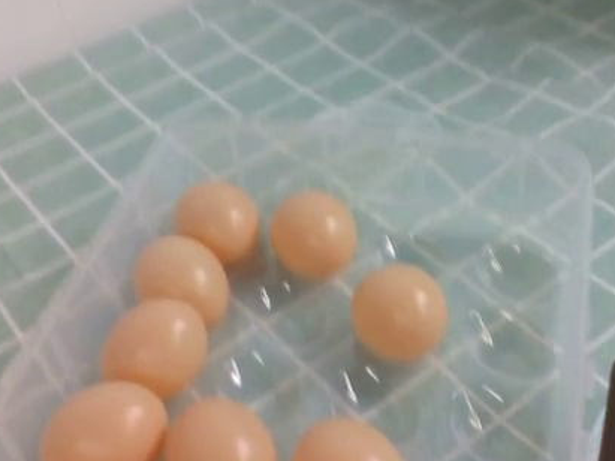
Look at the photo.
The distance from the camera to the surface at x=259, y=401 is 427 millimetres.
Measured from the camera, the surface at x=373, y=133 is 541 millimetres away.
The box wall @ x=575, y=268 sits 453 millimetres from the camera.
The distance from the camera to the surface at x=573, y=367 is 412 millimetres.
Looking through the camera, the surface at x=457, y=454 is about 390 millimetres away.
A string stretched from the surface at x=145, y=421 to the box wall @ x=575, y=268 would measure 222 millimetres.
